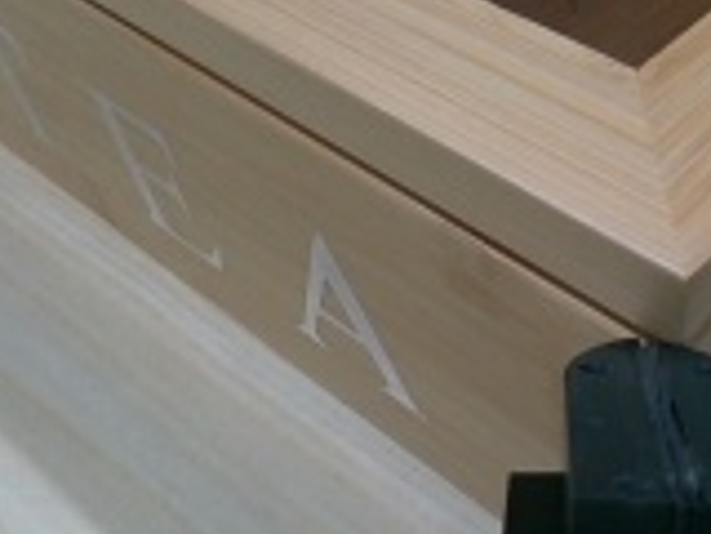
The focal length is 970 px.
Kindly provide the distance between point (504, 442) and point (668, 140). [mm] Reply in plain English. Somewhere around 71 mm.
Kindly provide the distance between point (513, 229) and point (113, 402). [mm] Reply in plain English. Somewhere around 138 mm.
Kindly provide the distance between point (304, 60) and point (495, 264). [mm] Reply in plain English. Somewhere around 29 mm.
